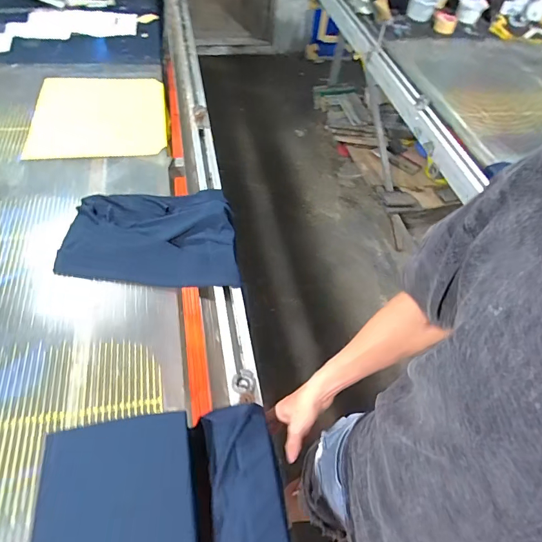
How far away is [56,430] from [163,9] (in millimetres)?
1588

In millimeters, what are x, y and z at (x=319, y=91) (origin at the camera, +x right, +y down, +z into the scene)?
(300, -1104, 2359)

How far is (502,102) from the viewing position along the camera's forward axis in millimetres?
1482

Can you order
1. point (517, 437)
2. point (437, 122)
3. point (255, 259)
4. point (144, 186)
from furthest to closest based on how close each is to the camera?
1. point (255, 259)
2. point (437, 122)
3. point (144, 186)
4. point (517, 437)

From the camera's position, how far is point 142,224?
0.83 metres

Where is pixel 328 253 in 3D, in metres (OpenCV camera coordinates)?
(0.309, -0.096, 2.074)

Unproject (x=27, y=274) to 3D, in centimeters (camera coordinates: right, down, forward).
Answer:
(-47.4, 0.7, 74.5)

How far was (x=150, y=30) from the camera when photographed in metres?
1.42

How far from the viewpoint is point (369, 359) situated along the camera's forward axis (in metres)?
0.56

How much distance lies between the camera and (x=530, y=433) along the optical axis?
217 mm

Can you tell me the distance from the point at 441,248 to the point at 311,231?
1.78 metres

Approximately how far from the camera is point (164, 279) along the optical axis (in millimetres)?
757

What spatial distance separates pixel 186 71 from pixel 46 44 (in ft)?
1.63

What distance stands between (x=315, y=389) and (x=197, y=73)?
1.10 m

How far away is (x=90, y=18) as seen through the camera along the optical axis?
1393mm

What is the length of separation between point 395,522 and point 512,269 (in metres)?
0.25

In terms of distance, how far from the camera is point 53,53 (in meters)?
1.23

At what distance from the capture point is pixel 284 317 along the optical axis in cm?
171.7

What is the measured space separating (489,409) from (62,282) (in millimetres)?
719

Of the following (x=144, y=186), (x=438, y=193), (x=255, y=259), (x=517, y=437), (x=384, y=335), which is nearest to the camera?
(x=517, y=437)

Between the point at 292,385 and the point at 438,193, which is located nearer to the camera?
the point at 292,385

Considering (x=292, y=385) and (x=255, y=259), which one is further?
(x=255, y=259)

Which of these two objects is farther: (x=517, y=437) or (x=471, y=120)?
(x=471, y=120)
